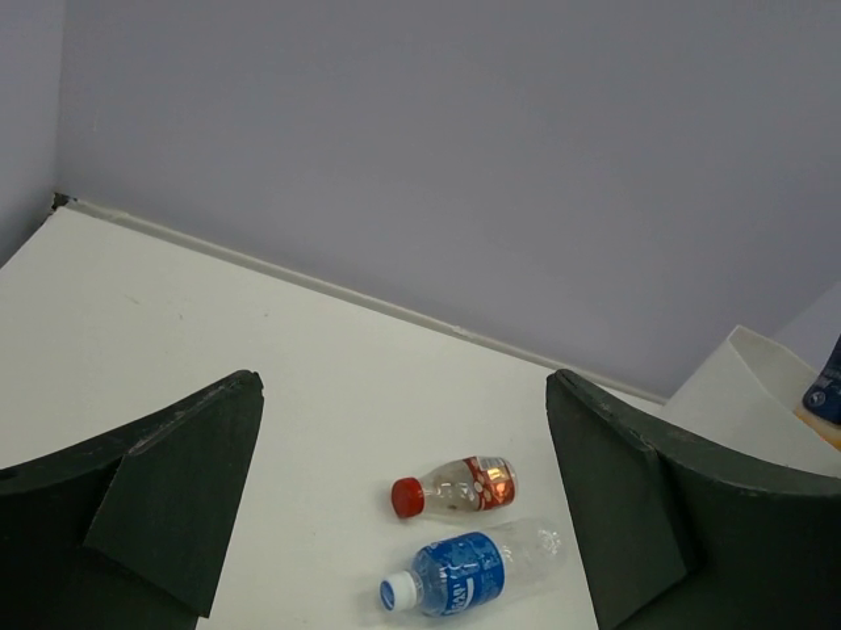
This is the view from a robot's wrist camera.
Is the width of the red-labelled bottle near (475, 484) under 4 inches?

Yes.

The location of the red-labelled bottle near (475, 484): how do I move the blue-labelled bottle near (456, 574) there, using the camera's left/right, up/down and forward/back? Measure in inches.

Right: 1.1 inches, up: 1.8 inches, forward: 4.3 inches.

